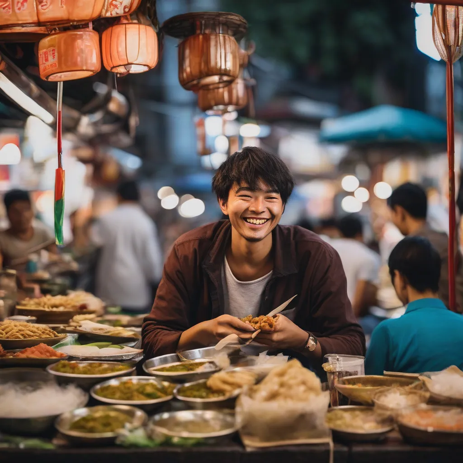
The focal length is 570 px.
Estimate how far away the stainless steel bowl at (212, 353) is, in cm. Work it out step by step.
Endpoints: (176, 355), (240, 350)
Physical size ~ 37.6 cm
Size in pixels = sqrt((240 - 176)**2 + (355 - 350)**2) = 64 px
Distance from the camera = focal length * physical size / size in pixels = 570 * 37.6 / 64 = 334.9 cm
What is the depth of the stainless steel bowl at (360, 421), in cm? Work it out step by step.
Endpoints: (327, 423), (393, 422)
Physical size ~ 28.4 cm
Size in pixels = sqrt((393 - 327)**2 + (423 - 422)**2) = 66 px
Distance from the camera = focal length * physical size / size in pixels = 570 * 28.4 / 66 = 245.3 cm
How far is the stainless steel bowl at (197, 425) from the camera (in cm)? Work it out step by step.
Endpoints: (147, 427), (235, 423)
Physical size ~ 38.8 cm
Size in pixels = sqrt((235 - 147)**2 + (427 - 423)**2) = 88 px
Distance from the camera = focal length * physical size / size in pixels = 570 * 38.8 / 88 = 251.3 cm
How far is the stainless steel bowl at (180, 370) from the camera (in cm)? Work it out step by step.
Endpoints: (143, 363), (215, 371)
Physical size ~ 37.3 cm
Size in pixels = sqrt((215 - 143)**2 + (371 - 363)**2) = 72 px
Distance from the camera = focal length * physical size / size in pixels = 570 * 37.3 / 72 = 295.3 cm
